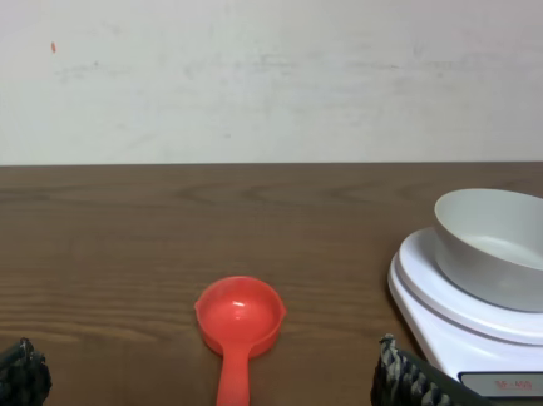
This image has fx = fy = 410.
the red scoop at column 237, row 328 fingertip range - 22.8 centimetres
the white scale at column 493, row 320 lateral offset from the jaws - Right by 19.8 centimetres
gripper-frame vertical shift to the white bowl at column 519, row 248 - Down by 9.9 centimetres
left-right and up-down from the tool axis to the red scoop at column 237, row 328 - Right by 1.9 centimetres and down by 14.0 centimetres
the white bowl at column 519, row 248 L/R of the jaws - Right
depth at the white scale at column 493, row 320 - 28.5 centimetres
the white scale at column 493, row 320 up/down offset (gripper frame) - Down by 11.3 centimetres
